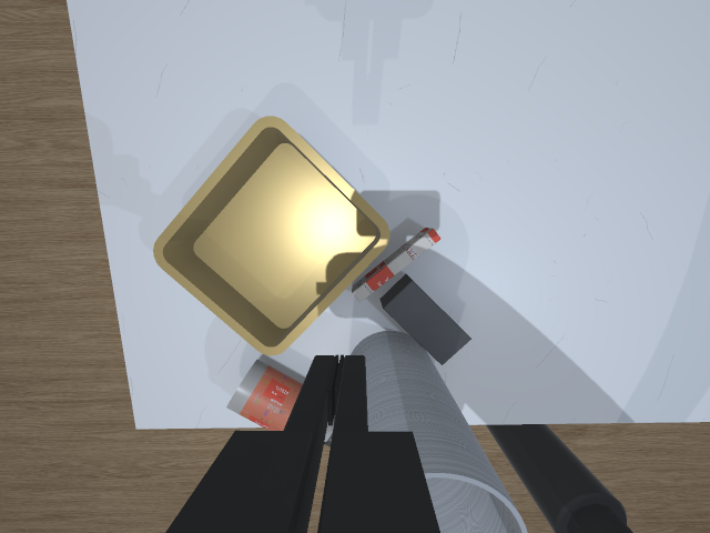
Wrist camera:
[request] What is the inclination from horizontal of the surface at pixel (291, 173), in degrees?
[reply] 0 degrees
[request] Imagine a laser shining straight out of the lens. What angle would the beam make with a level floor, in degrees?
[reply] 81 degrees
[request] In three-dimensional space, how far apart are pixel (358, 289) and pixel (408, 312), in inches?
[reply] 2.2 in
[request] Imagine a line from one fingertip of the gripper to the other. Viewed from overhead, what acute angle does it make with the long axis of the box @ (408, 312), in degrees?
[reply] 45 degrees
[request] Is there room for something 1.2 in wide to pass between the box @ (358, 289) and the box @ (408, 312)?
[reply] Nope
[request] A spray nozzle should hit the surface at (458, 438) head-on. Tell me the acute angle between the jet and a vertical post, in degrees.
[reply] 89 degrees
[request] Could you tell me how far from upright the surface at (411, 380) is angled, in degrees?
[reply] 1 degree
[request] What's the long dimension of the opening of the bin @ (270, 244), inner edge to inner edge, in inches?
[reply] 6.2 in
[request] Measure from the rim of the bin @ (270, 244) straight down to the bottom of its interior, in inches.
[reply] 1.9 in
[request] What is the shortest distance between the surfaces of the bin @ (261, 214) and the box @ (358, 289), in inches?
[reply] 0.4 in
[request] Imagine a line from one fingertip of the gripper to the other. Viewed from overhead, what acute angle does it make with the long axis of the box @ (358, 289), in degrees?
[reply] 38 degrees
